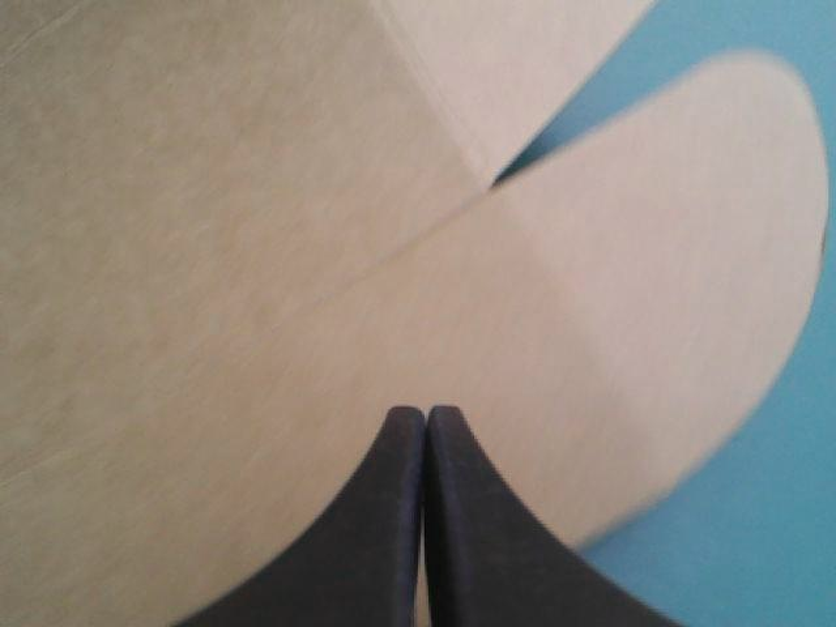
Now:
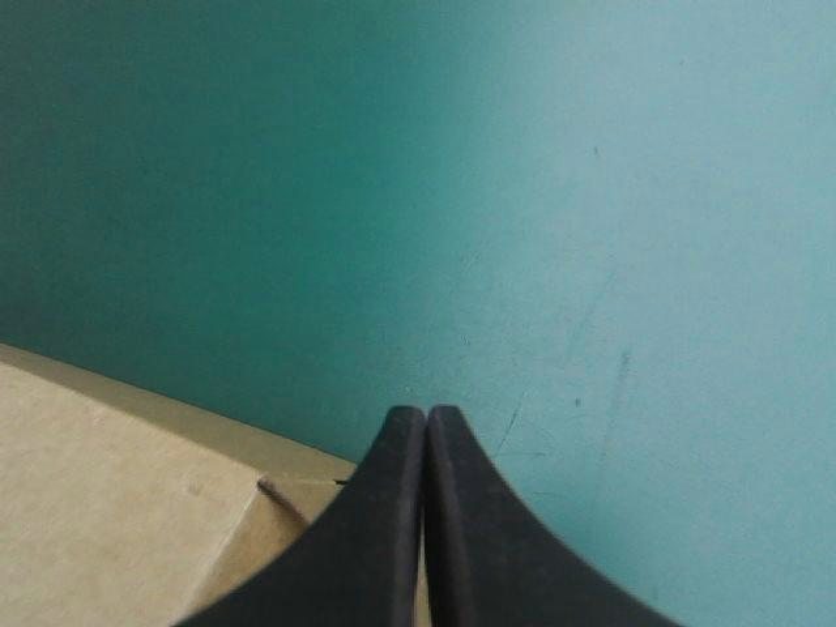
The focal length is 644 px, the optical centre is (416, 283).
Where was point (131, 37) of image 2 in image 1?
out of view
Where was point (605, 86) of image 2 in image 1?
out of view
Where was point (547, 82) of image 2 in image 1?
out of view
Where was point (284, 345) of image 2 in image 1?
out of view
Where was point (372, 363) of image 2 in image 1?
out of view
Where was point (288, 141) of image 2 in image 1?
out of view
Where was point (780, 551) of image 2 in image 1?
[752, 56]
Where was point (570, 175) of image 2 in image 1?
out of view
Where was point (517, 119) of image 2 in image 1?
out of view
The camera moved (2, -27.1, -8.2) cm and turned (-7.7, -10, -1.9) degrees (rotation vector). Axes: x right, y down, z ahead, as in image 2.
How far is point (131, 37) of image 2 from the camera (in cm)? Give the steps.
Same point in image 1: out of view, so can't triangulate
Depth by eye ≈ 54.1 cm
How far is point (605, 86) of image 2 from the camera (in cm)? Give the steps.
Same point in image 1: out of view, so can't triangulate
Depth by eye ≈ 44.0 cm
